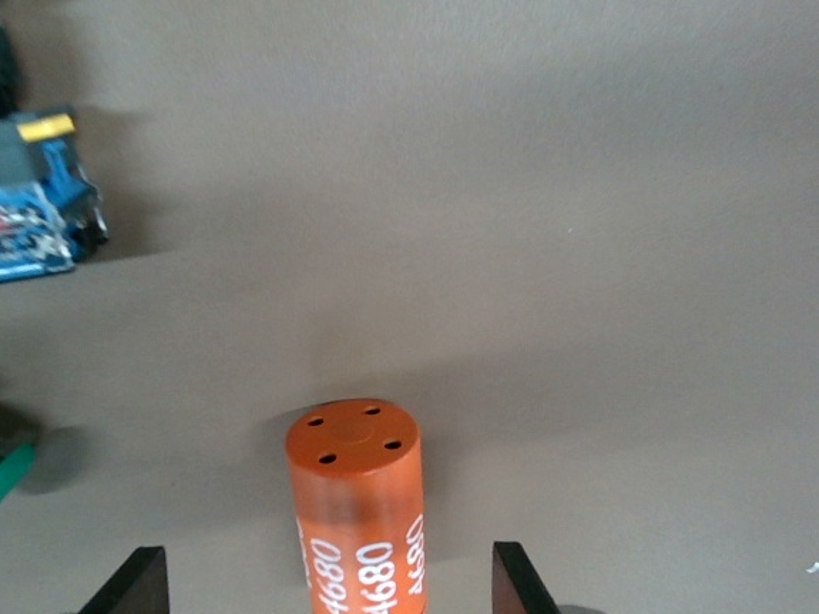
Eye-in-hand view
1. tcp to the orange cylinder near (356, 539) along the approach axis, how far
1.2 cm.
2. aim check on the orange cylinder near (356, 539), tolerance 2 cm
Yes.
